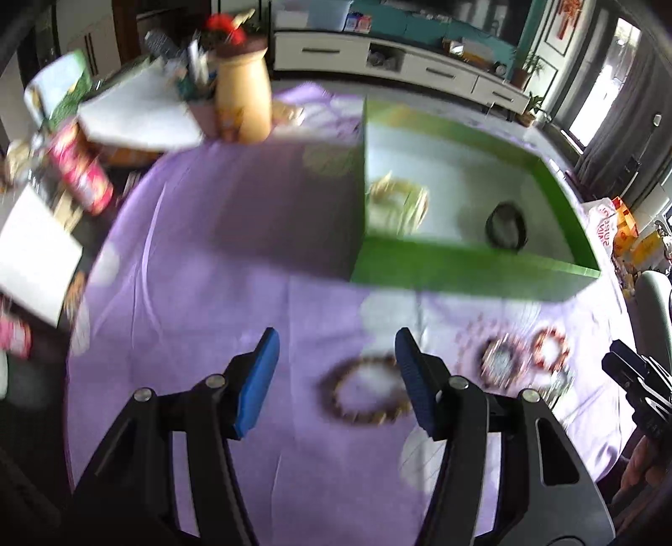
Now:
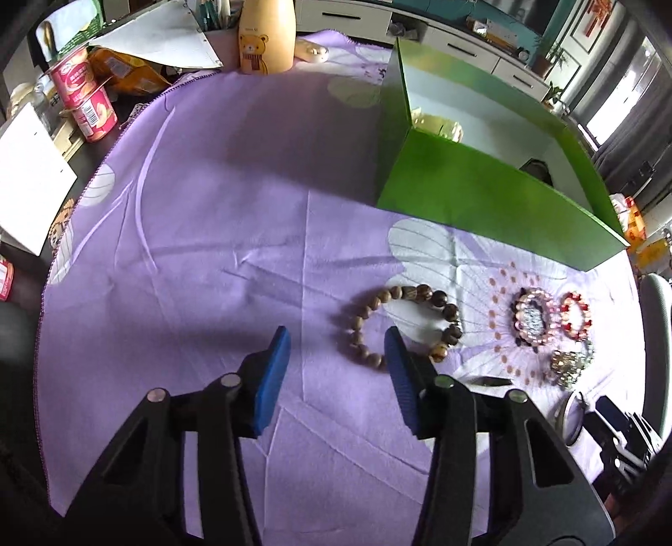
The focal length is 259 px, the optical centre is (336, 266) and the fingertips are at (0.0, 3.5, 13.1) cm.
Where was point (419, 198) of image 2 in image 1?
[389, 269]
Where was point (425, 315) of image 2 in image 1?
[395, 376]
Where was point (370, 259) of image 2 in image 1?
[345, 334]
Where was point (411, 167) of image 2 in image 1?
[377, 248]
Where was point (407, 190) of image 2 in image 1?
[377, 265]
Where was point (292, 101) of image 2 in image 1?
[271, 177]
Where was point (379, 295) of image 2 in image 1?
[354, 364]
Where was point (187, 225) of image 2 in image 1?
[190, 312]
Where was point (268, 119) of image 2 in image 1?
[250, 200]
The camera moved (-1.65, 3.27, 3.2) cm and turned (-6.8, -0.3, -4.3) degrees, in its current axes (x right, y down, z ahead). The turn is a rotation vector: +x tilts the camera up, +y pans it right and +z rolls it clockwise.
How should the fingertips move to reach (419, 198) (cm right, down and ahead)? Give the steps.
Match in image 1: (389, 269)
Lens distortion: too large to triangulate
Estimated depth: about 16.0 cm
Right of the camera: about 5.5 cm
Down from the camera: about -4.5 cm
From the fingertips = (right, down, depth) - fingertips = (5.5, -4.5, 16.0) - (0.0, 3.5, 13.1) = (5.5, -8.0, 2.9) cm
Between the fingers? no
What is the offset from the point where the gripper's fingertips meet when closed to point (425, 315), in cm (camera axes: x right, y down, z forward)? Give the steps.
Match in image 1: (395, 376)
Lens distortion: small
Without the rotation = (395, 376) rotated by (6.8, 0.3, 4.3) degrees = (387, 345)
Disparity in x = 387 - 425 = -38 px
Pixels from centre = 387 - 336 = 51 px
Depth = (focal length * move right - pixels from centre * move ahead) / disparity = (259 * (-1.65) - 51 * 3.2) / (-38) = (-427.35 - 163.2) / (-38) = -590.55 / (-38) = 15.5 cm
Right of the camera: about 5.7 cm
Down from the camera: about 3.1 cm
From the fingertips = (right, down, depth) - fingertips = (5.7, 3.1, 15.5) - (0.0, 3.5, 13.1) = (5.7, -0.4, 2.4) cm
Between the fingers? no
